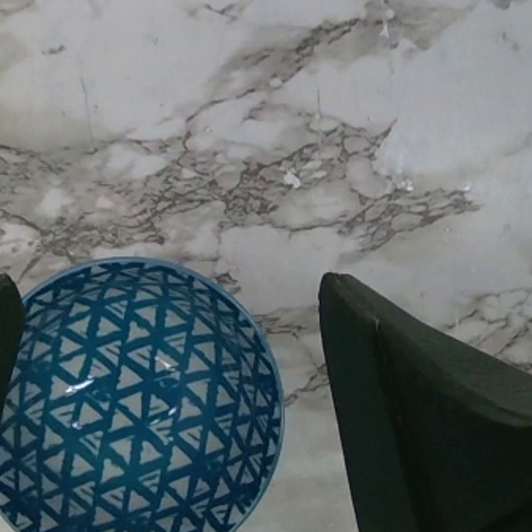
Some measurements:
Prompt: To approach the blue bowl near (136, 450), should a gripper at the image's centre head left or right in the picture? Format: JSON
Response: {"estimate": "left"}

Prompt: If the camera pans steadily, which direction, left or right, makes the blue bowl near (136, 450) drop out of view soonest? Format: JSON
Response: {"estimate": "right"}

